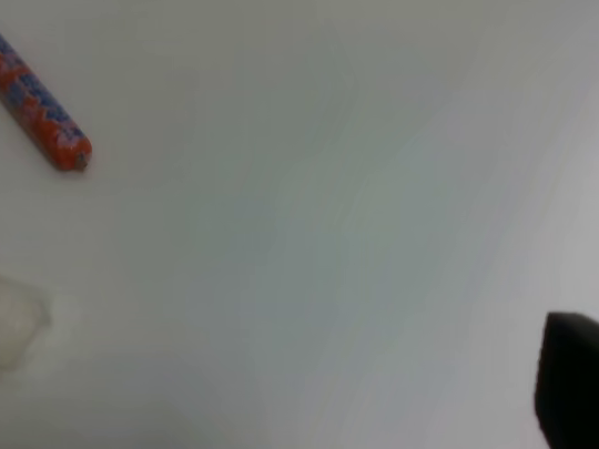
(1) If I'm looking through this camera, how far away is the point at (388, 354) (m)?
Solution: 0.403
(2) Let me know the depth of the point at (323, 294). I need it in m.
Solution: 0.427
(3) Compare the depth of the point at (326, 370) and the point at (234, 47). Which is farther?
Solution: point at (234, 47)
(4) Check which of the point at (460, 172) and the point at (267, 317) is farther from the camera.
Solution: point at (460, 172)
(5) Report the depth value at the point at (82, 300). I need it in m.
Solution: 0.427
